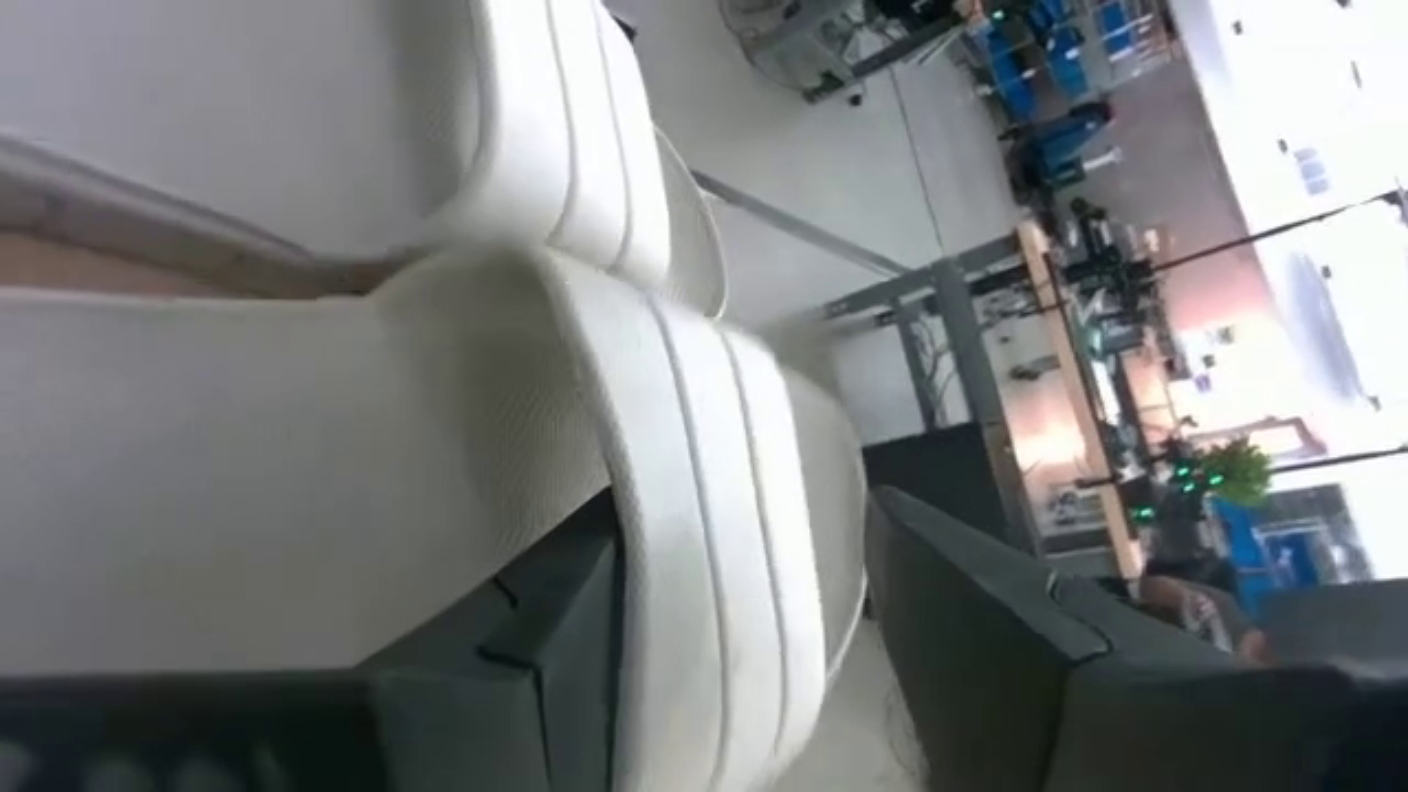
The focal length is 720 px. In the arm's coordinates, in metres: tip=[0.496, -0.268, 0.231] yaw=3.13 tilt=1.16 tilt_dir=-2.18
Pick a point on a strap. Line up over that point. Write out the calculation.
Strap: pixel (705, 507)
Spot straight below the gripper: (770, 512)
Gap right in the image ≈ -0.017 m
Gap up in the image ≈ -0.004 m
Image right, in the arm's axes = (cos(yaw), sin(yaw)) = (cos(3.13), sin(3.13)) = (-1.000, 0.012)
Image up, in the arm's axes = (-sin(yaw), cos(yaw)) = (-0.012, -1.000)
Move = gap right × image right + gap up × image up = -0.017 × (-1.000, 0.012) + (-0.004) × (-0.012, -1.000) = (0.017, 0.004) m
Goal = tip + move = (0.496, -0.268) + (0.017, 0.004) = (0.513, -0.264) m
Distance to move = √(0.017² + 0.004²) = 0.017 m
Already lined up (within 0.02 m)? 0.017 < 0.02, so yes
